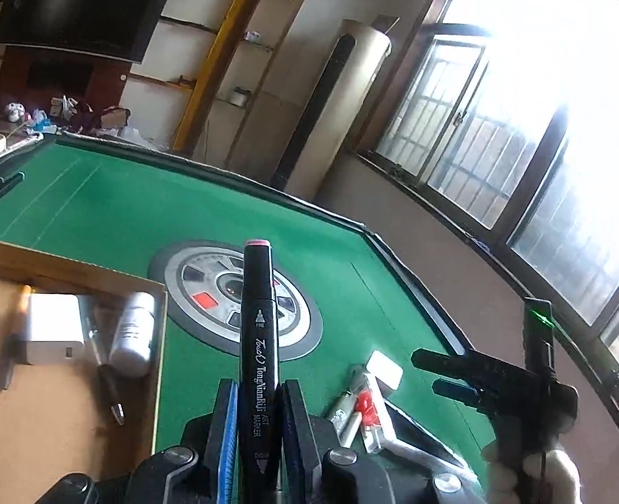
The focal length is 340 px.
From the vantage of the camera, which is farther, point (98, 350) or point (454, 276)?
point (454, 276)

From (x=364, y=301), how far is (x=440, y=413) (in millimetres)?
227

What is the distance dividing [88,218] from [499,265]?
138.0 centimetres

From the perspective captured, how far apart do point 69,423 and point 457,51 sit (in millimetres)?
2566

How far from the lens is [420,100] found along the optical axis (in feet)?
7.34

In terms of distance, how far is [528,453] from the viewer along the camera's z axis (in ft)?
0.66

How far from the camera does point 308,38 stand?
2.10 meters

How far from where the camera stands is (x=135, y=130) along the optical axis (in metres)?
2.08

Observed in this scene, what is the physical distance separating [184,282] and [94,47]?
2.31 metres

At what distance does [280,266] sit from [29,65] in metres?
2.58

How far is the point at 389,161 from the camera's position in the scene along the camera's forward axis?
2166 mm

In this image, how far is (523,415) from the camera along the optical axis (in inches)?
8.37

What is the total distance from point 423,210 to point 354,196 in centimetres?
62.4

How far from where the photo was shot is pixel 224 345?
0.32 metres

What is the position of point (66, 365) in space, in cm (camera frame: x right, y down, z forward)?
(-17.9, 8.1, 19.8)

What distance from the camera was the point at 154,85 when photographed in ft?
6.76

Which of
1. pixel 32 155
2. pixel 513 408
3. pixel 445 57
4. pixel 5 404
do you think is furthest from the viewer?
pixel 445 57

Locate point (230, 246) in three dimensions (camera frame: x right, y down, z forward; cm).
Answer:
(-11.6, -0.9, 50.0)

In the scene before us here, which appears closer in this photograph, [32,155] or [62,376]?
[62,376]

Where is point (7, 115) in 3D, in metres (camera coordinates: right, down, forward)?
(-2.002, -1.070, 1.558)

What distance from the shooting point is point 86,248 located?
334mm

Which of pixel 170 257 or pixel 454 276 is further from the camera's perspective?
pixel 454 276

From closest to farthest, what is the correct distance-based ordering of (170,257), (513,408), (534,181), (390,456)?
(513,408) → (390,456) → (170,257) → (534,181)
